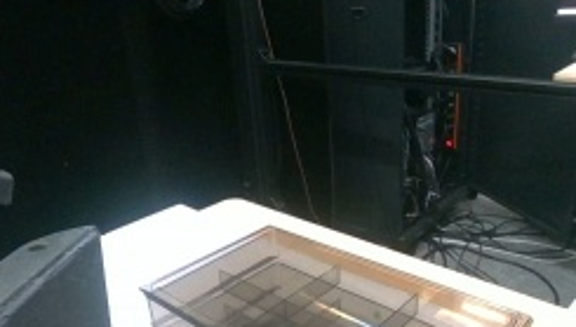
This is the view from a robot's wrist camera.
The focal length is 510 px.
[INFO] farther of the spot at [280, 1] and the spot at [309, 297]: spot at [280, 1]
[INFO] the spot at [377, 5] depth from viewpoint (metres): 1.57
[INFO] the spot at [85, 55] distance from lens (metres): 1.17
[INFO] the spot at [280, 1] ↔ the spot at [473, 238] distance (metres): 1.17
